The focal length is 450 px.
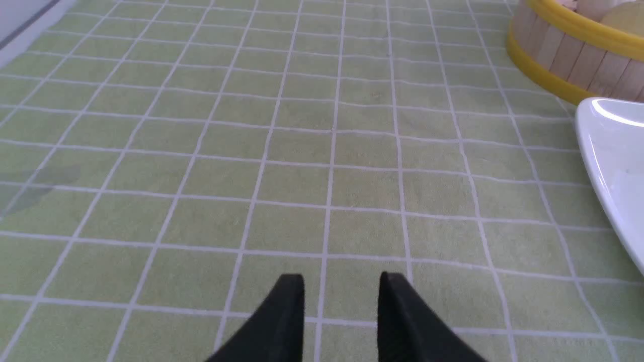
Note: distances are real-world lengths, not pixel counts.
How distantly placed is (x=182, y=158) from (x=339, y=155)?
0.367 ft

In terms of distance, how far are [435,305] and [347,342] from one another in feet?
0.174

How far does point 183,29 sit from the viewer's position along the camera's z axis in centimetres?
46.5

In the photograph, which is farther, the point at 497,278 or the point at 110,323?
the point at 497,278

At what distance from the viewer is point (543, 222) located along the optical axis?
292mm

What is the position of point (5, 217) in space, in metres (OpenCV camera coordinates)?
(-0.194, 0.019, 0.277)

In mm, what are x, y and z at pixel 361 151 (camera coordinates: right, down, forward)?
(27, -27, 336)

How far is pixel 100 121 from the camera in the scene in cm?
34.9

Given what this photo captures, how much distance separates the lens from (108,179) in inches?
11.98

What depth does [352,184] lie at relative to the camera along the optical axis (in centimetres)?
31.0

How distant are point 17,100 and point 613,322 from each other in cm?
43.9

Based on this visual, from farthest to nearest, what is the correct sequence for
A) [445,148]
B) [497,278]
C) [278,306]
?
[445,148] → [497,278] → [278,306]

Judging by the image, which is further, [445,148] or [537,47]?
[537,47]

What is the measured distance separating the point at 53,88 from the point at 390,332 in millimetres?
384

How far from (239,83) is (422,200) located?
195 millimetres

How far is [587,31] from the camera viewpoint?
365mm

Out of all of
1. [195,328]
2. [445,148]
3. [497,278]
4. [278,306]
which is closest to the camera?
[278,306]

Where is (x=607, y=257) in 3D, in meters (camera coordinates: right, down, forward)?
(0.170, 0.043, 0.275)

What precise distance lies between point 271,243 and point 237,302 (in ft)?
0.140

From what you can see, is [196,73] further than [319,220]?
Yes

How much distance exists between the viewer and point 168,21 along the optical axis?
47.5cm

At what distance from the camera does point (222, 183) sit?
0.305 meters

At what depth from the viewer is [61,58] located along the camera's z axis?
41.4 centimetres
